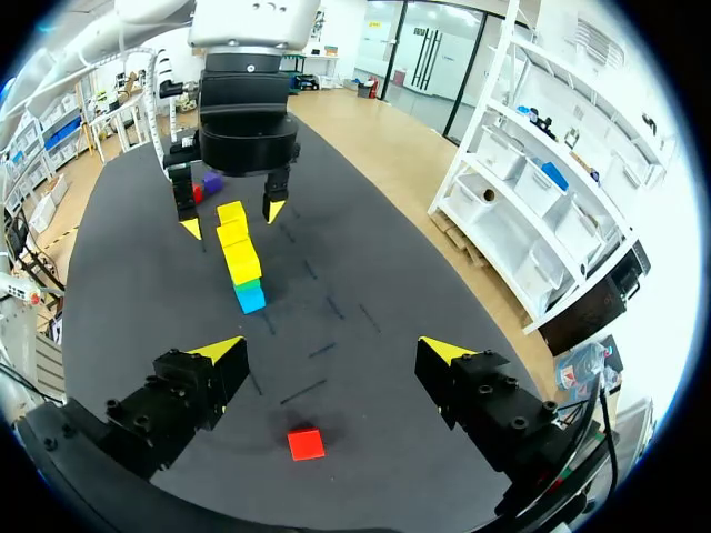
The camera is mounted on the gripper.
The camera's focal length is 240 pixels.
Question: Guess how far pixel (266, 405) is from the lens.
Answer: 8.3in, roughly.

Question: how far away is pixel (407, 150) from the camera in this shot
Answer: I'd say 88.0in.

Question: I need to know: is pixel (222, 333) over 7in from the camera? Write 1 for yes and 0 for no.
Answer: 1

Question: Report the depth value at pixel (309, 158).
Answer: The camera is 19.9in from pixel (309, 158).

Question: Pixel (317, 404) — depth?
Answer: Approximately 8.7in.

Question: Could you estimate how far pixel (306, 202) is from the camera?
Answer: About 16.1in.

